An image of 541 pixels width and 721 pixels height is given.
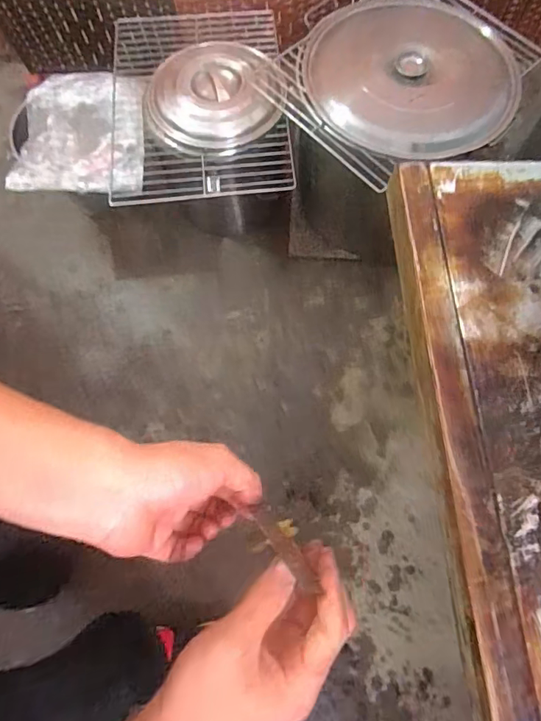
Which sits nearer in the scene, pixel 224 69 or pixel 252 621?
pixel 252 621

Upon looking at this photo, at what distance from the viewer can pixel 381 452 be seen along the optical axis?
1.238 m

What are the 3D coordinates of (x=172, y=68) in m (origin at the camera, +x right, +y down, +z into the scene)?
(-0.233, -0.718, 1.129)

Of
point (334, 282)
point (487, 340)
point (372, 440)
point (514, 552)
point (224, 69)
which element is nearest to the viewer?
point (514, 552)

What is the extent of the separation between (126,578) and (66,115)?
110.7 centimetres

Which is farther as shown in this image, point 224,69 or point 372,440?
point 372,440

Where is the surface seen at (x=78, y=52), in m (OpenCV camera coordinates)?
(-0.602, -0.987, 1.496)

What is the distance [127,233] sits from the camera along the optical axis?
149.1 centimetres

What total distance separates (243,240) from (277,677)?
4.059 ft

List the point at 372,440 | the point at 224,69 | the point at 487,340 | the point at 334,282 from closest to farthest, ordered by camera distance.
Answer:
1. the point at 487,340
2. the point at 224,69
3. the point at 372,440
4. the point at 334,282

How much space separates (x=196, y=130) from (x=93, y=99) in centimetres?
37.6

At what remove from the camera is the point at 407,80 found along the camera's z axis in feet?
3.125

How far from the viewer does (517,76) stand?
0.905m

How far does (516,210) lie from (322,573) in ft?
1.142

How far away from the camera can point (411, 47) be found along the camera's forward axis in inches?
37.56

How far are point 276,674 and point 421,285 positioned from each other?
29.7 cm

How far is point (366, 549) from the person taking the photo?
118.5 centimetres

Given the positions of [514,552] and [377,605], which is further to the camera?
[377,605]

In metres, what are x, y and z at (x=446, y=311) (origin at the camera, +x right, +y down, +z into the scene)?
(0.149, -0.044, 0.394)

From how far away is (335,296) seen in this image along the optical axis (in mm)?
1392

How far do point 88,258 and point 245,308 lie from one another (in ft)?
1.687

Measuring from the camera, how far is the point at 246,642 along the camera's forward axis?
0.346 metres

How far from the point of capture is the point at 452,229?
416 millimetres
